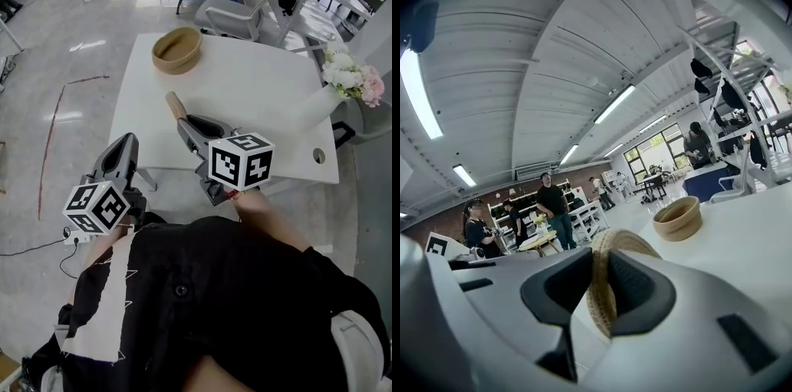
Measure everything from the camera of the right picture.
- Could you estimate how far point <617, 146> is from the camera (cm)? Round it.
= 488
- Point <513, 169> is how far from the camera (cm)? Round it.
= 322
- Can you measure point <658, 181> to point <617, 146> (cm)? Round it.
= 238
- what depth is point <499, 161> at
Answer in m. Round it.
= 2.67
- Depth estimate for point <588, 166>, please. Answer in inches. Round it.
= 207
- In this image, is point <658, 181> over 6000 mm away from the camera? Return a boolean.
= False
